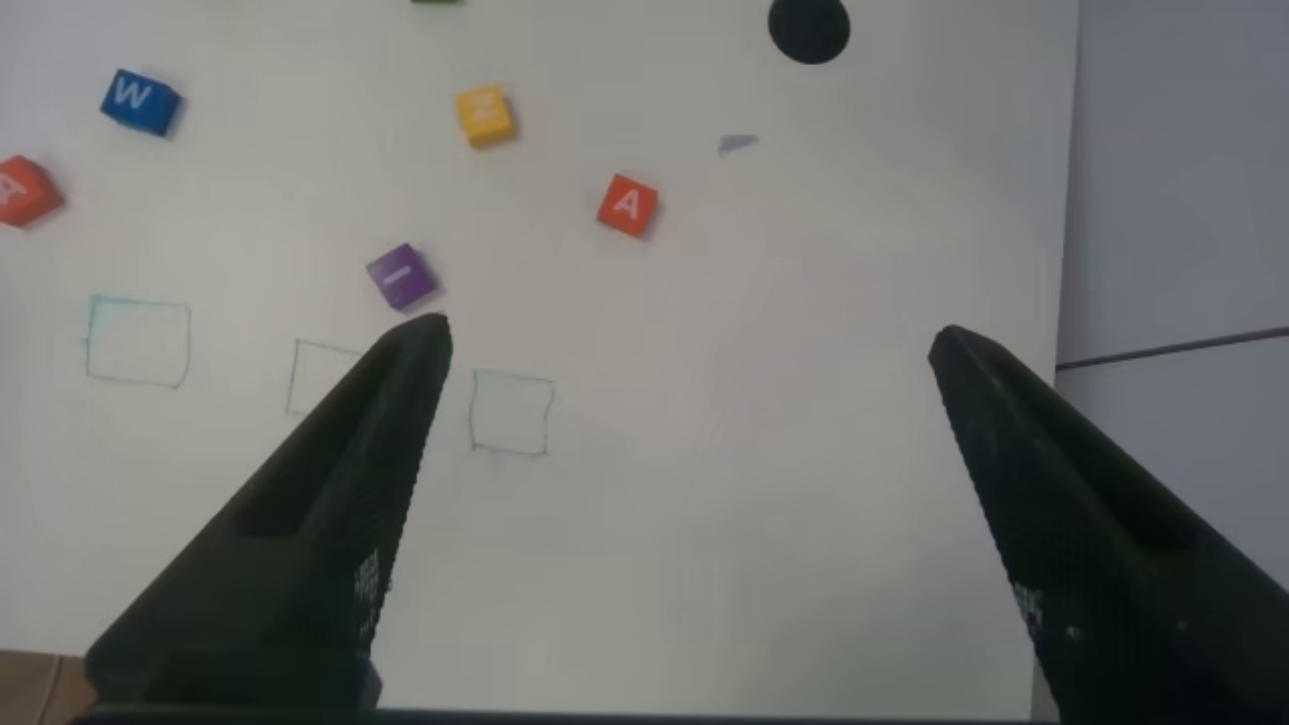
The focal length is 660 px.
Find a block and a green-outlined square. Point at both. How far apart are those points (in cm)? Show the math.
Block: pixel (141, 103), depth ≈ 39.1 cm
Green-outlined square: pixel (141, 331), depth ≈ 39.4 cm
Gap in the image plane ≈ 13.8 cm
Depth gap = 39.4 - 39.1 = 0.3 cm
Distance = sqrt(gap in the image plane^2 + depth gap^2) = sqrt(13.8^2 + 0.3^2) = 13.8 cm
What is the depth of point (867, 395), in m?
0.43
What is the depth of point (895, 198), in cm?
45.1
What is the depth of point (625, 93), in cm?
43.8
